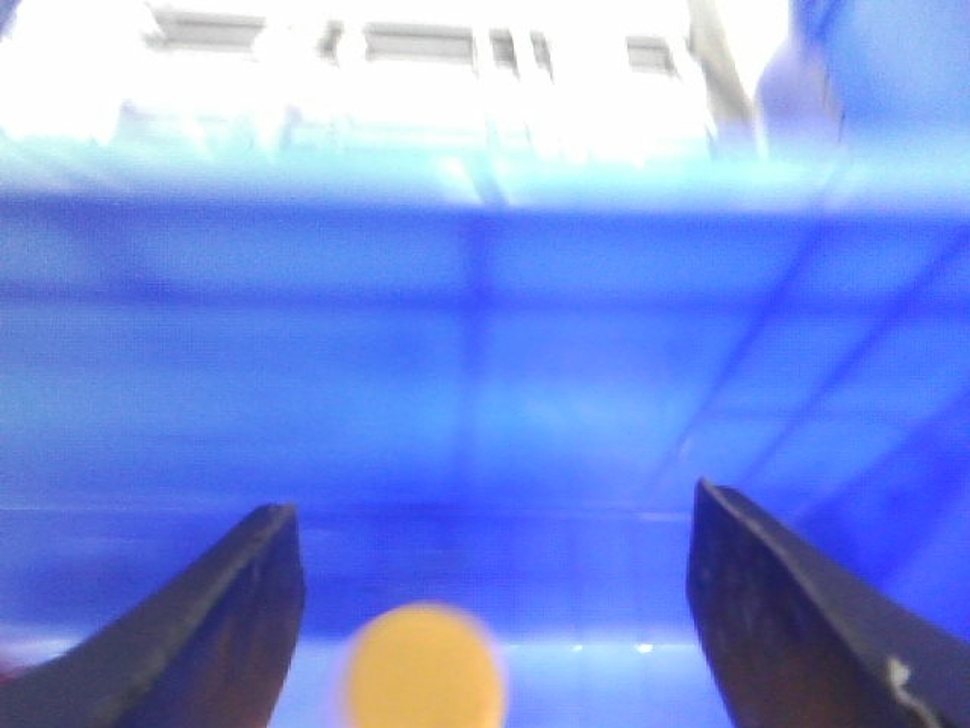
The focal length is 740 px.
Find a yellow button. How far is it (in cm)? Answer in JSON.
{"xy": [422, 671], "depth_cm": 17.3}
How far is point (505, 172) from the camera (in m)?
0.14
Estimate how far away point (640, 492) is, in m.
0.24
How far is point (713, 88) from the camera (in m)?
0.46
